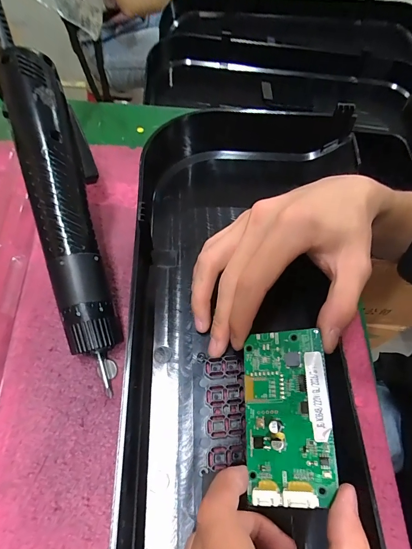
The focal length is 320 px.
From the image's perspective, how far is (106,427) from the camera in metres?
0.197

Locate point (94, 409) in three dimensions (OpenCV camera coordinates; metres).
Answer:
(-0.073, 0.092, 0.205)

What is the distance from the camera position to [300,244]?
18.8 centimetres

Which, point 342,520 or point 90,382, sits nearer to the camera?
point 342,520

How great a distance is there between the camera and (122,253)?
0.269 meters

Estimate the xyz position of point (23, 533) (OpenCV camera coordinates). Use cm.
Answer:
(-10.2, 14.6, 16.5)

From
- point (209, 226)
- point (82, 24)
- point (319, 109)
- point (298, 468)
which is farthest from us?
point (82, 24)

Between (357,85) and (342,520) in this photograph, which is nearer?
(342,520)

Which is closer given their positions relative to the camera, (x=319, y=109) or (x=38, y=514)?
(x=38, y=514)

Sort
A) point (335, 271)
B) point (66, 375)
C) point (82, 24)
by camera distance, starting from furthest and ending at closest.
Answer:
1. point (82, 24)
2. point (66, 375)
3. point (335, 271)

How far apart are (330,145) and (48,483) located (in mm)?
349

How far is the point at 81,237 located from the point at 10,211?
105 millimetres

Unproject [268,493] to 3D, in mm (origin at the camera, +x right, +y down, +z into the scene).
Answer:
(32, 114, 148)

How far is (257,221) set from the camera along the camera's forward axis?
0.205 m

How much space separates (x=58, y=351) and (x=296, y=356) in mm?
163

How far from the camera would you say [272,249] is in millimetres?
187

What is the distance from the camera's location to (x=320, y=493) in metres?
0.144

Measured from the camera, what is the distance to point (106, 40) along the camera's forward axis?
3.868 ft

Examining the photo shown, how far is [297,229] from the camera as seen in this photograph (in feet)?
0.612

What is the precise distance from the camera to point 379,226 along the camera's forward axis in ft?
0.849

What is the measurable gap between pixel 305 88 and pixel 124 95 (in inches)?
39.35

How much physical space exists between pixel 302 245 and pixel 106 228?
0.169 m

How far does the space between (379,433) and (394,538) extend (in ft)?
0.193
